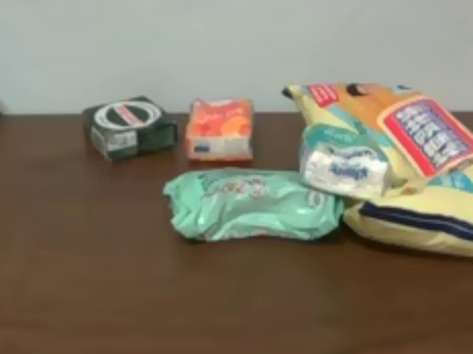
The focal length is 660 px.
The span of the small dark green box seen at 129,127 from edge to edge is 2.6 inches.
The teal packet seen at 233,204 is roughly 1.6 inches across.
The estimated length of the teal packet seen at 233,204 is 4.2 inches.
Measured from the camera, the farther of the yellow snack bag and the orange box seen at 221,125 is the orange box.
